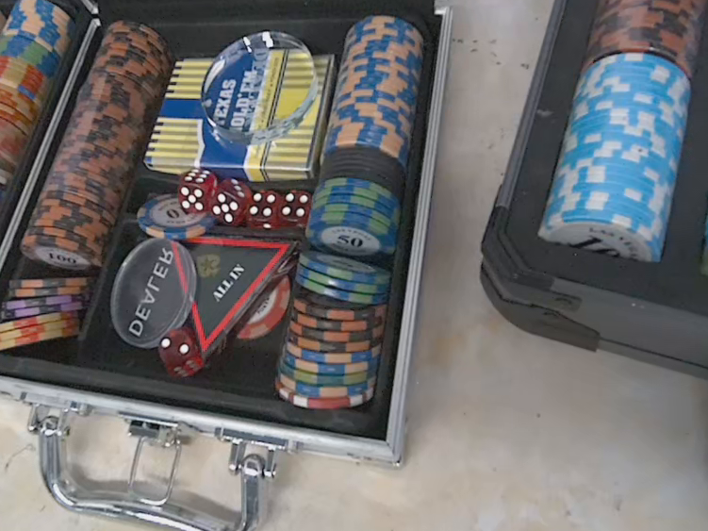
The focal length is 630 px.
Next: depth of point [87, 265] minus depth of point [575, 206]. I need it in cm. 6.8 cm
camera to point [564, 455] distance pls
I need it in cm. 25.6 cm
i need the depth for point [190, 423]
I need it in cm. 24.8 cm
